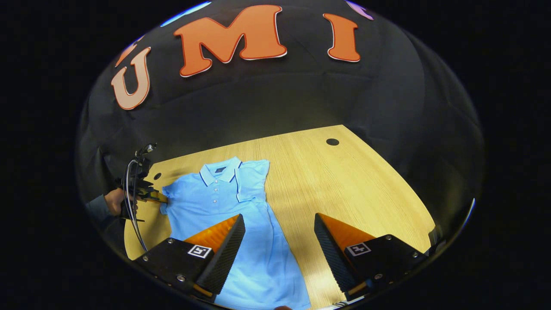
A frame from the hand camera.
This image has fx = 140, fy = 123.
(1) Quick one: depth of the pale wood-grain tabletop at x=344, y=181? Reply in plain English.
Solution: The distance between the camera and the pale wood-grain tabletop at x=344, y=181 comes out to 33.7 cm.
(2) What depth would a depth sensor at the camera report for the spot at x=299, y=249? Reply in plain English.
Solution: From the lens, the spot at x=299, y=249 is about 21.0 cm away.
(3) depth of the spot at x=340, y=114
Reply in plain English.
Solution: The picture puts the spot at x=340, y=114 at a depth of 54.5 cm.
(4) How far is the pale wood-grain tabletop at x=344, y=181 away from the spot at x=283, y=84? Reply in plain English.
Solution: Straight-line distance, the pale wood-grain tabletop at x=344, y=181 to the spot at x=283, y=84: 39.7 cm.
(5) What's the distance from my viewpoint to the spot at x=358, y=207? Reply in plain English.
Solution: The distance between the camera and the spot at x=358, y=207 comes out to 26.1 cm.
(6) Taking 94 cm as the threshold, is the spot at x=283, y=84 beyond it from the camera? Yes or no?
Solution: No.
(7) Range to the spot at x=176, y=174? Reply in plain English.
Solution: Relative to the camera, the spot at x=176, y=174 sits at a depth of 46.6 cm.
